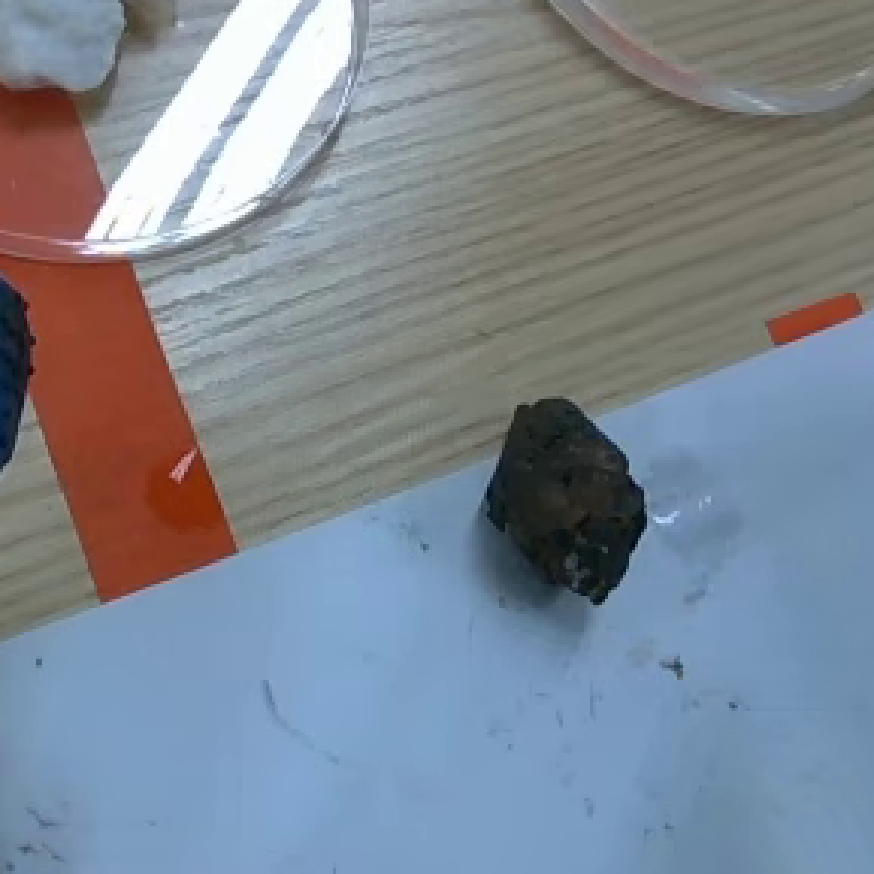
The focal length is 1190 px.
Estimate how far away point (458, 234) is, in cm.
19.4
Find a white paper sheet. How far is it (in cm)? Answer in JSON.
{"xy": [352, 775], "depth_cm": 16.0}
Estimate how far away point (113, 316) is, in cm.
17.7
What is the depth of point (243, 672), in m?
0.16
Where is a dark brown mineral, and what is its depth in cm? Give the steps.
Position in the image: (567, 497)
Opposite edges: (505, 435), (627, 557)
Size in the image = sqrt((627 - 505)^2 + (557 - 435)^2) = 173 px
True size ≈ 2.4 cm
Depth = focal length * true size / size in the image = 1190 * 2.4 / 173 = 16.5 cm
